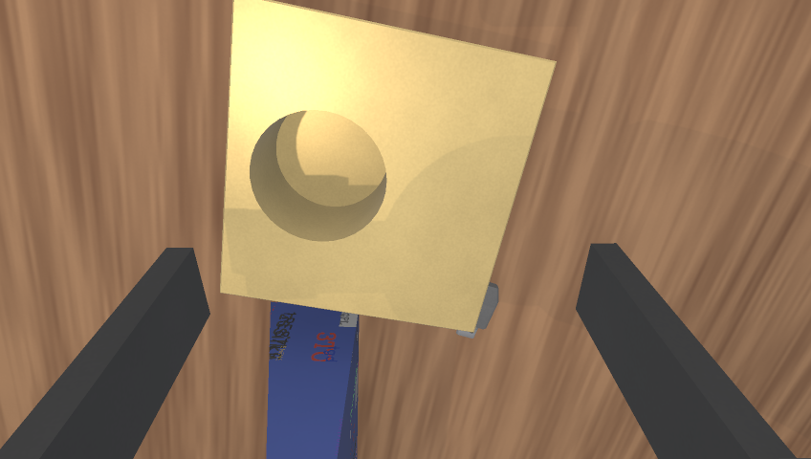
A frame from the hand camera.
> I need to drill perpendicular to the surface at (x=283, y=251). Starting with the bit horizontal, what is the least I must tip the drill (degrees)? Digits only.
90
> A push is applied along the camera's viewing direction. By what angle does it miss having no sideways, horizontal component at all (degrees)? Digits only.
23
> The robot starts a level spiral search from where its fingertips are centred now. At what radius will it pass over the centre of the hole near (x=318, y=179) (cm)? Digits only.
3.0
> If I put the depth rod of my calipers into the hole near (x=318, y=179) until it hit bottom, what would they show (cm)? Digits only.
3.1
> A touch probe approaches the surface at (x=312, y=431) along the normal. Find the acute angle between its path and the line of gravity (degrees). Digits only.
90
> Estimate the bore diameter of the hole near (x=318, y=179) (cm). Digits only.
4.0
